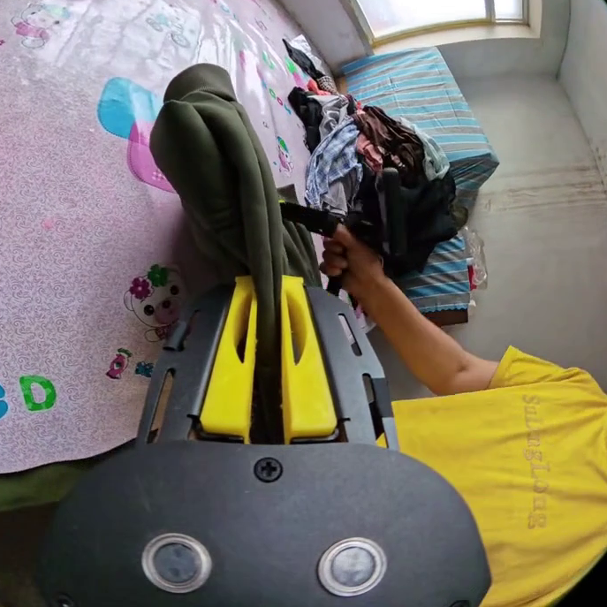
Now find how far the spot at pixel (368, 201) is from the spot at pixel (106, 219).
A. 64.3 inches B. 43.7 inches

B. 43.7 inches

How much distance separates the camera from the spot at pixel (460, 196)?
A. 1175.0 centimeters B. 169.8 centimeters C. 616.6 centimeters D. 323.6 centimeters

B. 169.8 centimeters

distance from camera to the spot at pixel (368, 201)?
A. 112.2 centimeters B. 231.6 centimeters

A. 112.2 centimeters

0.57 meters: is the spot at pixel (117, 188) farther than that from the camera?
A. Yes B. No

B. No

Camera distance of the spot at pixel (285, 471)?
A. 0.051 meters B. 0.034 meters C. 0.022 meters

A. 0.051 meters

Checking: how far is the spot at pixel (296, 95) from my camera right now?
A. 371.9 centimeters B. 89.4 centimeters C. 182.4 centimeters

B. 89.4 centimeters

